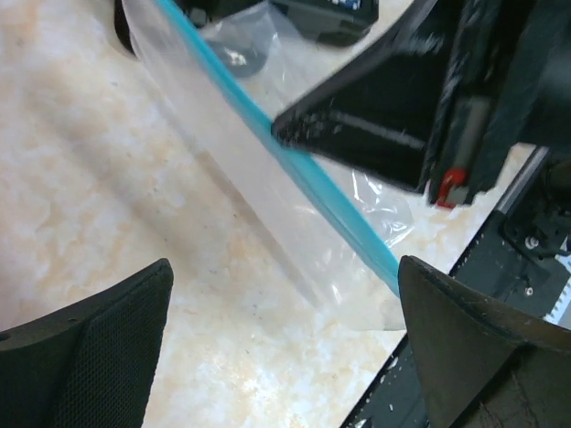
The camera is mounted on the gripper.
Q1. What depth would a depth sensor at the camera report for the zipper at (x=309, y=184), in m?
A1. Approximately 0.210 meters

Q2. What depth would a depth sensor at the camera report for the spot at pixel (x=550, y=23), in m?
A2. Approximately 0.111 meters

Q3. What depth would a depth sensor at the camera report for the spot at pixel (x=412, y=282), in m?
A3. Approximately 0.131 meters

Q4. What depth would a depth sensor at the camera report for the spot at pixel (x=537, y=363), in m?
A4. Approximately 0.066 meters

